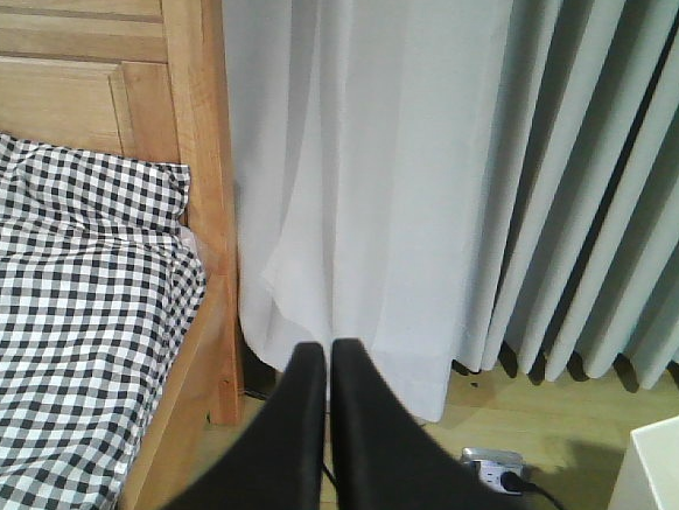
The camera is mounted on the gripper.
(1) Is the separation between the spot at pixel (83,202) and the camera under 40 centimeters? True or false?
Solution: false
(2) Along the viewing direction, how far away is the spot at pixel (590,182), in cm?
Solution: 104.7
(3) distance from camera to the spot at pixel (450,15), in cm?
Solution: 81.7
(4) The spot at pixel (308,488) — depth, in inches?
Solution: 2.7
